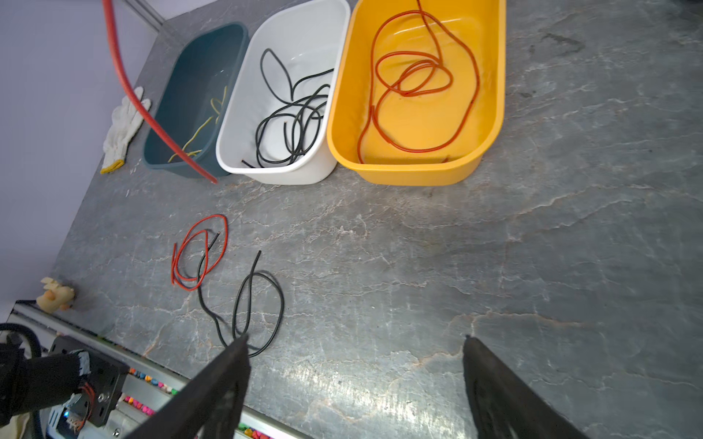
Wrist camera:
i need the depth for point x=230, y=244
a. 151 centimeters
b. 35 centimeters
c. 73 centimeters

b.

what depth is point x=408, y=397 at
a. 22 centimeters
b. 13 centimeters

a.

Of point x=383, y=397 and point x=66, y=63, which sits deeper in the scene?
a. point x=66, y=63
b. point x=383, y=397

a.

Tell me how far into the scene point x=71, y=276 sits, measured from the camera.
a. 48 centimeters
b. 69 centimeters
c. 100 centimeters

a.

